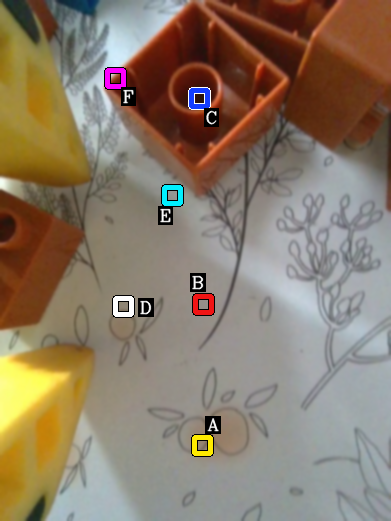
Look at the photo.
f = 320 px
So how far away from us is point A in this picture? 88 mm
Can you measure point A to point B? 39 mm
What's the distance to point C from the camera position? 83 mm
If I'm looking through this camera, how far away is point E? 96 mm
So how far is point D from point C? 61 mm
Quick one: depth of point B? 92 mm
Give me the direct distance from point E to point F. 34 mm
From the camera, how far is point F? 74 mm
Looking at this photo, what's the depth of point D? 93 mm
